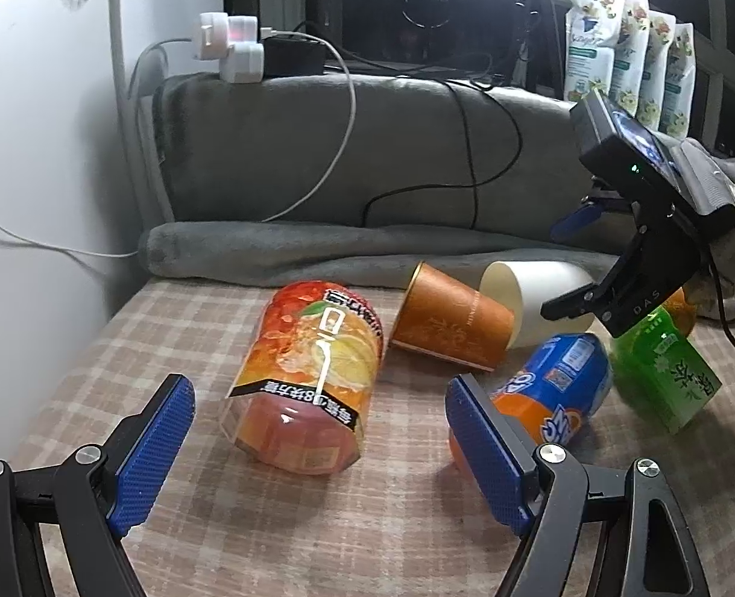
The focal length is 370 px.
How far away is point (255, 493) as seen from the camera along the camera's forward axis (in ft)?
0.607

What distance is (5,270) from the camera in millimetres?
192

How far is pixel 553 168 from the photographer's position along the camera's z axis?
32.2 cm

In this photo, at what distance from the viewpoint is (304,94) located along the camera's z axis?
0.983 feet

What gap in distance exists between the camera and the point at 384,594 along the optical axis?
5.71 inches

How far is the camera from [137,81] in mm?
302

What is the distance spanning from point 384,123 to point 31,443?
0.400m

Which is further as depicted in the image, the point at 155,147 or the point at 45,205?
the point at 155,147

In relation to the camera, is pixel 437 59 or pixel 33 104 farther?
pixel 437 59

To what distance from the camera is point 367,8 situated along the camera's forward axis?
2.688 ft

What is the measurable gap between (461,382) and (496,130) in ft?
0.918

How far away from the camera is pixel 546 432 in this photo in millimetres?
169

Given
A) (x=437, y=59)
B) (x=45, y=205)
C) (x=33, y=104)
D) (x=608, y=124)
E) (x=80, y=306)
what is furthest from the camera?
(x=437, y=59)

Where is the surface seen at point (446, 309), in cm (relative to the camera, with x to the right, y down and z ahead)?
(5.5, 0.8, 25.3)

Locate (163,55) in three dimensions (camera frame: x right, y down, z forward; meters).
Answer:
(-0.250, -0.310, 0.343)

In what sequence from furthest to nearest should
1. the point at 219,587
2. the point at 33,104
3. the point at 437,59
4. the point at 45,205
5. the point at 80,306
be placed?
1. the point at 437,59
2. the point at 80,306
3. the point at 45,205
4. the point at 33,104
5. the point at 219,587

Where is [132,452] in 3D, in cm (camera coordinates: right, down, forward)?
(-5.3, 3.7, 6.9)

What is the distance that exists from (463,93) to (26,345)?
455mm

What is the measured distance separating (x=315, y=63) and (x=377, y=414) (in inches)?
12.22

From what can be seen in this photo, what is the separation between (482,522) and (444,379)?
11.7 cm

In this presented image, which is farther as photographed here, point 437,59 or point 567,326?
point 437,59

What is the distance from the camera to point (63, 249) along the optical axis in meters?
0.264

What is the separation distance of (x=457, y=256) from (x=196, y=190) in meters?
0.281
